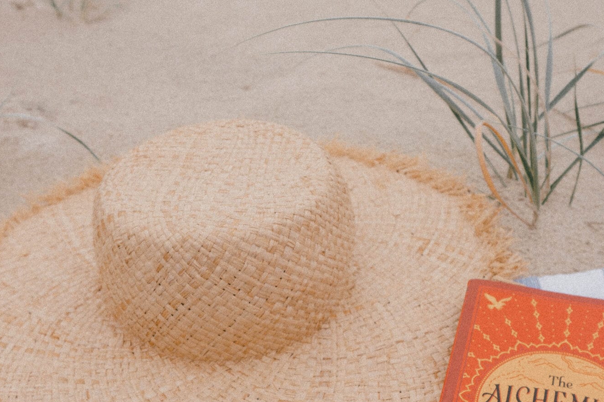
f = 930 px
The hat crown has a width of 16.5 centimetres.
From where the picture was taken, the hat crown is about 56.9 centimetres away.
